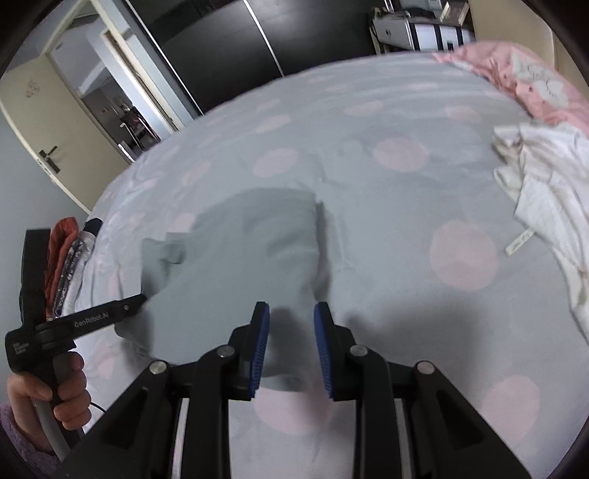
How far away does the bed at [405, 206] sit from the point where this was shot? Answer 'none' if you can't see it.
Close to 19 centimeters.

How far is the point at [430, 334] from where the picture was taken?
About 13 centimeters from the camera.

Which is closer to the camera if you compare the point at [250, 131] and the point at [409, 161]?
Looks like the point at [409, 161].

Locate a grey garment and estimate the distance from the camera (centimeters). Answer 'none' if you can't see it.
[250, 258], 17 centimeters

